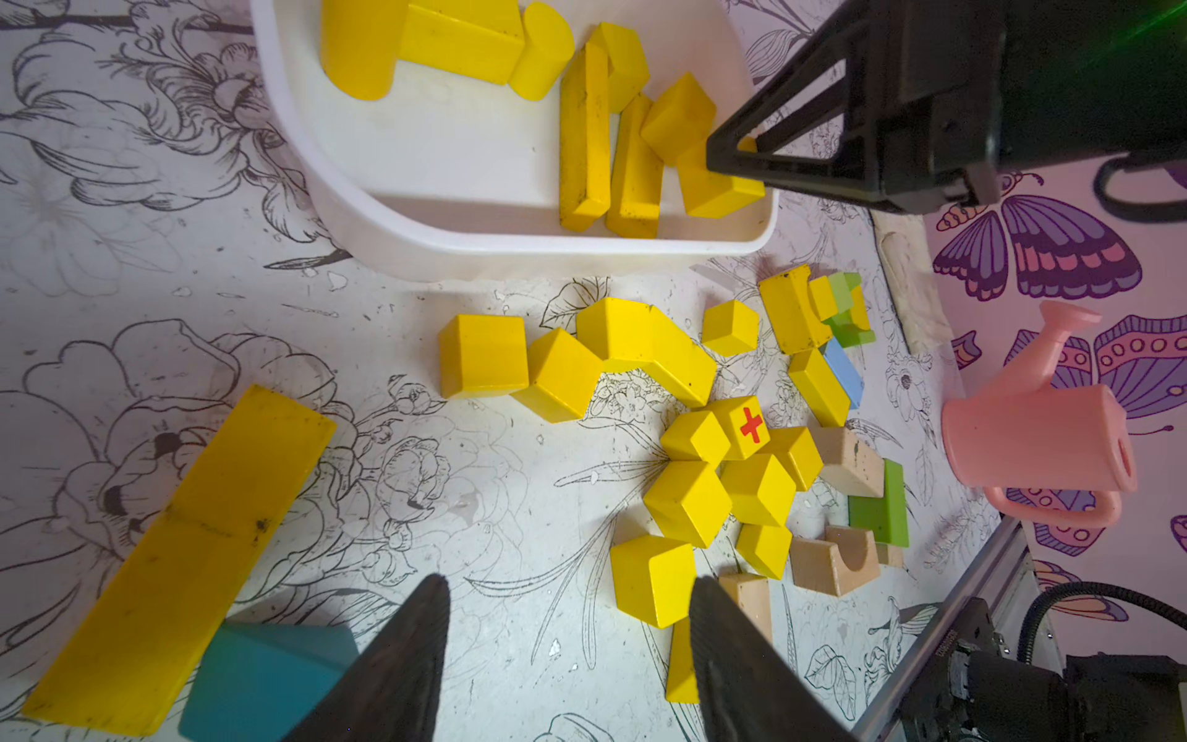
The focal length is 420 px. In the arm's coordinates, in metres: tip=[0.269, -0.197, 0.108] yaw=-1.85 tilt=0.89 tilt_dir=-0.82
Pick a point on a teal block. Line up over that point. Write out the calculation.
Teal block: at (270, 675)
Spot straight below the gripper: (448, 546)
Gap right in the image ≈ -0.057 m
Gap up in the image ≈ -0.029 m
Image right, in the arm's axes = (cos(yaw), sin(yaw)) = (cos(-1.85), sin(-1.85)) = (-0.276, -0.961)
Image up, in the arm's axes = (-sin(yaw), cos(yaw)) = (0.961, -0.276)
Move = gap right · image right + gap up · image up = -0.057 · (-0.276, -0.961) + (-0.029) · (0.961, -0.276) = (-0.012, 0.063) m
Target = tip + move = (0.269, -0.197) + (-0.012, 0.063) = (0.257, -0.134) m
Length of the move = √((-0.012)² + 0.063²) = 0.064 m
Lined up before the move (within 0.02 m)? 0.064 ≥ 0.02, so no
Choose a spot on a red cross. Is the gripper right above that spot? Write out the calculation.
Red cross: at (749, 425)
Spot straight below the gripper: (448, 546)
Gap right in the image ≈ 0.165 m
Gap up in the image ≈ 0.055 m
Image right, in the arm's axes = (cos(yaw), sin(yaw)) = (cos(-1.85), sin(-1.85)) = (-0.276, -0.961)
Image up, in the arm's axes = (-sin(yaw), cos(yaw)) = (0.961, -0.276)
Move = gap right · image right + gap up · image up = 0.165 · (-0.276, -0.961) + 0.055 · (0.961, -0.276) = (0.007, -0.174) m
Target = tip + move = (0.269, -0.197) + (0.007, -0.174) = (0.276, -0.371) m
Length of the move = √(0.007² + (-0.174)²) = 0.174 m
Lined up (within 0.02 m)? 0.174 ≥ 0.02, so no
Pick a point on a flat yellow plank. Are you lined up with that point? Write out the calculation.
Flat yellow plank: at (180, 551)
Spot straight below the gripper: (448, 546)
Gap right in the image ≈ -0.084 m
Gap up in the image ≈ 0.005 m
Image right, in the arm's axes = (cos(yaw), sin(yaw)) = (cos(-1.85), sin(-1.85)) = (-0.276, -0.961)
Image up, in the arm's axes = (-sin(yaw), cos(yaw)) = (0.961, -0.276)
Move = gap right · image right + gap up · image up = -0.084 · (-0.276, -0.961) + 0.005 · (0.961, -0.276) = (0.028, 0.079) m
Target = tip + move = (0.269, -0.197) + (0.028, 0.079) = (0.297, -0.118) m
Length of the move = √(0.028² + 0.079²) = 0.084 m
Lined up (within 0.02 m)? 0.084 ≥ 0.02, so no
